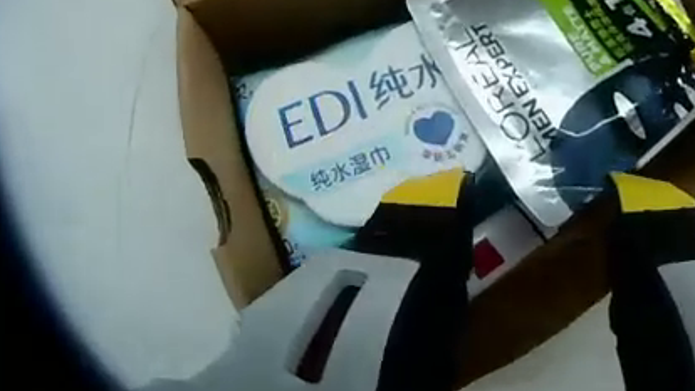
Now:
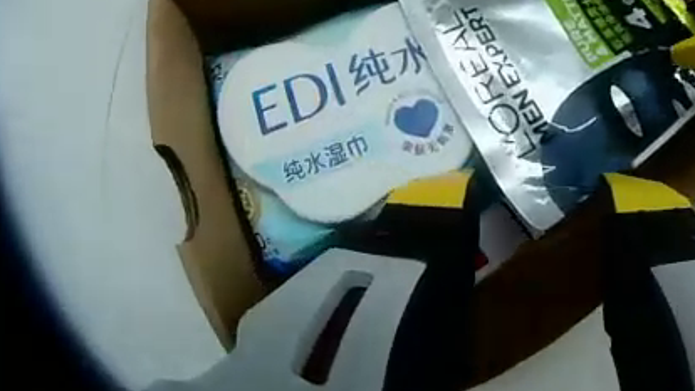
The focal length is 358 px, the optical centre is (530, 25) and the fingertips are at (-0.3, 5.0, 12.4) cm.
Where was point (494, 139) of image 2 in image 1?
[507, 145]
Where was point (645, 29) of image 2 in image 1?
[646, 37]
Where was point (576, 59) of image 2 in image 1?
[580, 69]
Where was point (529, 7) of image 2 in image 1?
[535, 22]
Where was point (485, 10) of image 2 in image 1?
[494, 26]
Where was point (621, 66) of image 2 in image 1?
[624, 73]
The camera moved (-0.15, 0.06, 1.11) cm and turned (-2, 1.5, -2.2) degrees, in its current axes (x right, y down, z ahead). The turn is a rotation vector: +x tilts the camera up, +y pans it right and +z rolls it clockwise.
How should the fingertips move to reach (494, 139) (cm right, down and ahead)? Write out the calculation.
In image 1: (507, 145)
Lens distortion: small
Without the rotation = (507, 145) rotated by (2, -1.5, 2.2) degrees = (494, 130)
Shift in y = 130 − 139 = -9 px, too small to triangulate
Depth by eye ≈ 12.3 cm
Right of the camera = (x − centre x) × depth ÷ focal length = (494 − 530) × 12.3 ÷ 358 = -1.2 cm
Down from the camera = (y − centre y) × depth ÷ focal length = (139 − 25) × 12.3 ÷ 358 = 3.9 cm
From the fingertips = (right, down, depth) − fingertips = (-1.2, 3.9, 12.3) − (-0.3, 5.0, 12.4) = (-0.9, -1.1, -0.1) cm
Between the fingers? yes
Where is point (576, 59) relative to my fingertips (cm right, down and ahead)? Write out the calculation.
In image 1: (580, 69)
Lens distortion: small
Without the rotation = (580, 69) rotated by (2, -1.5, 2.2) degrees = (569, 58)
Shift in x = 569 − 576 = -7 px, too small to triangulate
Depth by eye ≈ 15.5 cm
Right of the camera = (x − centre x) × depth ÷ focal length = (576 − 530) × 15.5 ÷ 358 = 2.0 cm
Down from the camera = (y − centre y) × depth ÷ focal length = (59 − 25) × 15.5 ÷ 358 = 1.5 cm
From the fingertips = (right, down, depth) − fingertips = (2.0, 1.5, 15.5) − (-0.3, 5.0, 12.4) = (2.3, -3.5, 3.1) cm
Between the fingers? no
